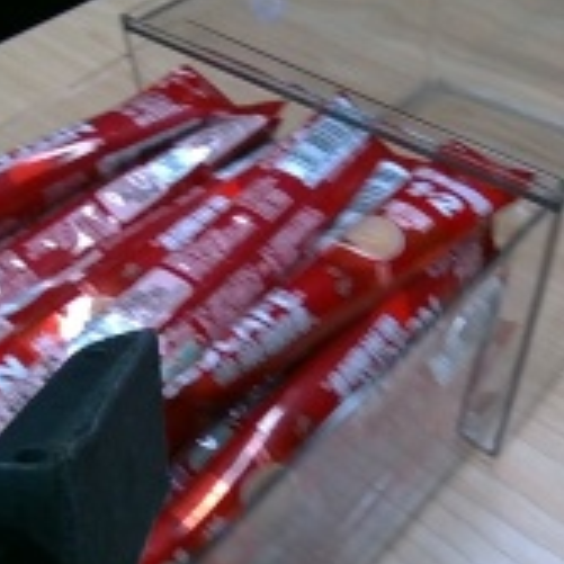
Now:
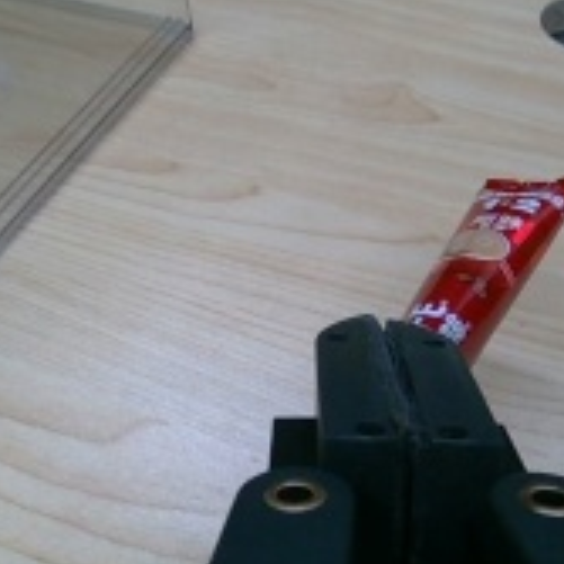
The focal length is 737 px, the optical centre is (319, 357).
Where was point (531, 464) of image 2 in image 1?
out of view
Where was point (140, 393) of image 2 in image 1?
out of view
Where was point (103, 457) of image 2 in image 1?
out of view
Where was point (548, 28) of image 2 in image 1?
out of view
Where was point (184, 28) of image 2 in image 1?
out of view
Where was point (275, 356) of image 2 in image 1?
out of view
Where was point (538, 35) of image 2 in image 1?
out of view
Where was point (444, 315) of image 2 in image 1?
out of view
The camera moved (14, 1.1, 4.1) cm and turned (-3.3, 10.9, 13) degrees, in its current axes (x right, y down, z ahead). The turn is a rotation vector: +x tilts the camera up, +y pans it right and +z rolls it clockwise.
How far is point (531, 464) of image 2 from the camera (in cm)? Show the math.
Same point in image 1: out of view, so can't triangulate
Depth ≈ 19.4 cm
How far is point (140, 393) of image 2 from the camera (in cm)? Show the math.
Same point in image 1: out of view, so can't triangulate
Depth ≈ 20.9 cm
